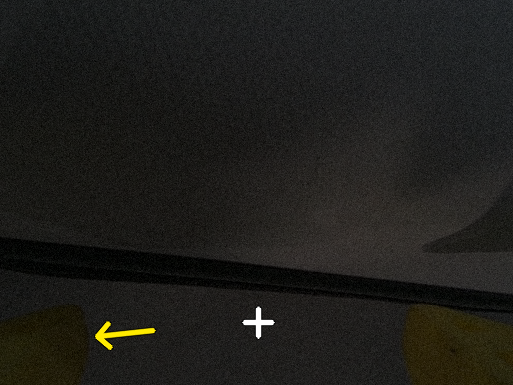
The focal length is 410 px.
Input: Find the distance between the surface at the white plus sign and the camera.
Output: 26.9 cm
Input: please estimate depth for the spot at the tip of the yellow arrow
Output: 23.0 cm
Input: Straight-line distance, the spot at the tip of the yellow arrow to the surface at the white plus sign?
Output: 9.9 cm
